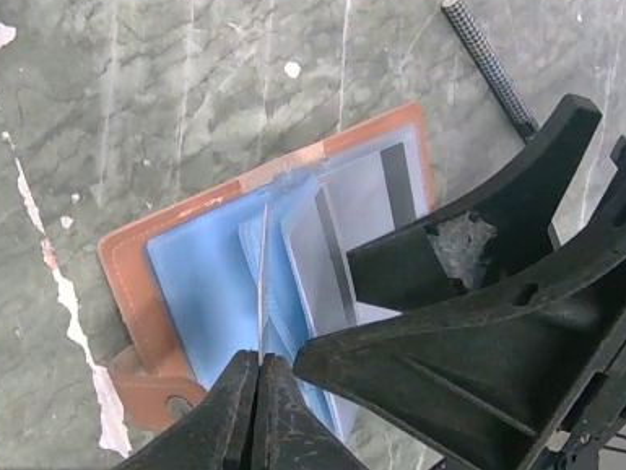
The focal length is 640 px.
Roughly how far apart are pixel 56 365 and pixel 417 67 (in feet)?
0.690

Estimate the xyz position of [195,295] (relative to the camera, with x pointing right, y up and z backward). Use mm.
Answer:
(-43, -22, -233)

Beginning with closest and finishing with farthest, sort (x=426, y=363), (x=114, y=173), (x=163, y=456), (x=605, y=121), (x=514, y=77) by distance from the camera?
(x=163, y=456) < (x=426, y=363) < (x=114, y=173) < (x=514, y=77) < (x=605, y=121)

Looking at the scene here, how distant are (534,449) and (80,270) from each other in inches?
6.22

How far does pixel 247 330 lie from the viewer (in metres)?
0.243

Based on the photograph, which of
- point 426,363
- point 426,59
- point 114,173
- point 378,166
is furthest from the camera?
point 426,59

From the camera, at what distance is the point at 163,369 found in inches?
9.19

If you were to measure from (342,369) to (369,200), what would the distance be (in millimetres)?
99

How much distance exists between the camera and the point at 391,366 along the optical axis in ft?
0.664

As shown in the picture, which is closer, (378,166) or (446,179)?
(378,166)

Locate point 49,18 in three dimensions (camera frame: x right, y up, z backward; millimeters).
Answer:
(-84, 68, -205)

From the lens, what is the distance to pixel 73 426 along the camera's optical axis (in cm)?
21.8

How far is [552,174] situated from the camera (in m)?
0.235

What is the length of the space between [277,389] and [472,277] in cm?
15.5

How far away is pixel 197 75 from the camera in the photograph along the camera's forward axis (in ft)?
0.786

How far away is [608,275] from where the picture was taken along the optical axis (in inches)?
6.71

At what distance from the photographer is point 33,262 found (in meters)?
0.206

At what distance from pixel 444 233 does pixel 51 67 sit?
0.150 metres

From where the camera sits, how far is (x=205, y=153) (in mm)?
244

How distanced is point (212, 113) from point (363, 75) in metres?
0.080

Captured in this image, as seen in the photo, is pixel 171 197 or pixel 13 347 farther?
pixel 171 197

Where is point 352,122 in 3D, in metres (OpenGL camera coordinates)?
(0.017, 0.049, -0.290)

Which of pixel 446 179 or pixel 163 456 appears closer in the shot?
pixel 163 456
